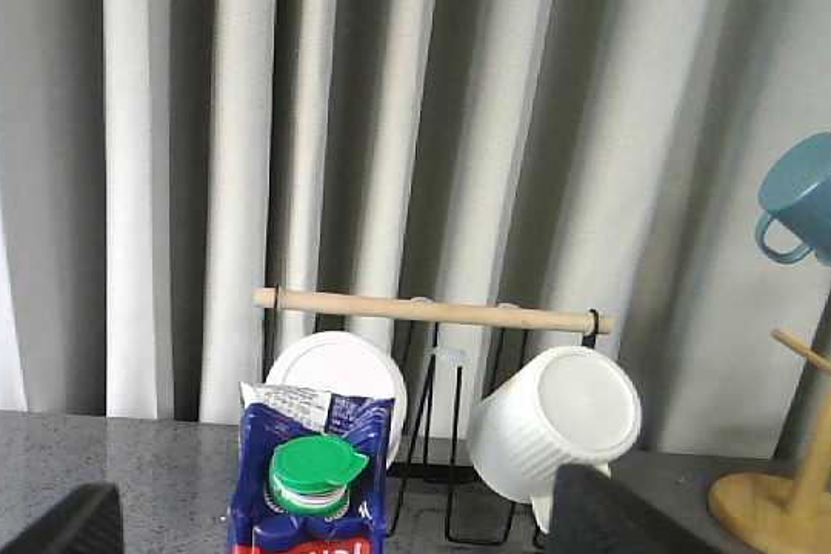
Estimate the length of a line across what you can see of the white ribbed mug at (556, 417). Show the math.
Physical size ≈ 11.7 cm
Edges: (473, 463), (629, 378)
Size in the image = √((629 - 473)² + (463 - 378)²) = 178 px
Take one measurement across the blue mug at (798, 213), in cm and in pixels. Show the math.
Physical size ≈ 8.3 cm
Edges: (798, 143), (798, 259)
Size in the image = 259 - 143 = 116 px
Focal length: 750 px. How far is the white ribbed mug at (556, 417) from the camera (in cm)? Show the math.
Distance from the camera = focal length × physical size / size in the image = 750 × 11.7 / 178 = 49.3 cm
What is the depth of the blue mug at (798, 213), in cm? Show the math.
Distance from the camera = focal length × physical size / size in the image = 750 × 8.3 / 116 = 53.7 cm
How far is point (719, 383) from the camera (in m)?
0.71
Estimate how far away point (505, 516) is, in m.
0.59
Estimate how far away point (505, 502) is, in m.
0.61
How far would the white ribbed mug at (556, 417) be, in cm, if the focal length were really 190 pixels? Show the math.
Distance from the camera = focal length × physical size / size in the image = 190 × 11.7 / 178 = 12.5 cm
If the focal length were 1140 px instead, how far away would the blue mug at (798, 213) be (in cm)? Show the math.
Distance from the camera = focal length × physical size / size in the image = 1140 × 8.3 / 116 = 81.6 cm
